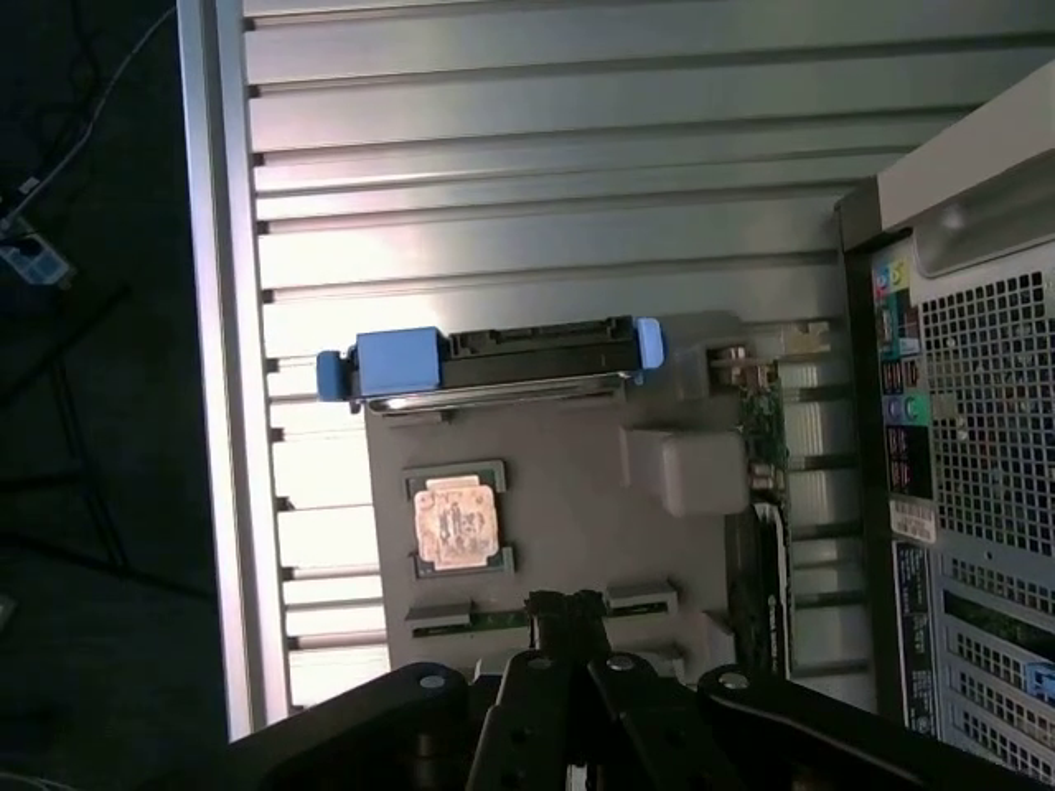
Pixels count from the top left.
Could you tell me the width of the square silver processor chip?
4.4 centimetres
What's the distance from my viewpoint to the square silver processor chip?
34.7 centimetres
